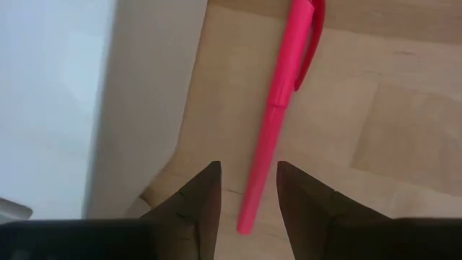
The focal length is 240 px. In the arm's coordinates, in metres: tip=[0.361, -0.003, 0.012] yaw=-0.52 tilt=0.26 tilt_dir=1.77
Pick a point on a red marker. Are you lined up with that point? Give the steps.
Red marker: pixel (278, 119)
Going straight down, the gripper lands at: (255, 159)
Offset right in the image ~ 0.011 m
Offset up in the image ~ 0.023 m
Image right, in the arm's axes = (cos(yaw), sin(yaw)) = (cos(-0.52), sin(-0.52)) = (0.868, -0.497)
Image up, in the arm's axes = (-sin(yaw), cos(yaw)) = (0.497, 0.868)
Move = offset right * image right + offset up * image up = 0.011 * (0.868, -0.497) + 0.023 * (0.497, 0.868) = (0.021, 0.014) m
New position = tip + move = (0.361, -0.003) + (0.021, 0.014) = (0.382, 0.011) m
Length of the move = sqrt(0.021**2 + 0.014**2) = 0.025 m
Lined up (within 0.02 m)? 0.025 >= 0.02, so no
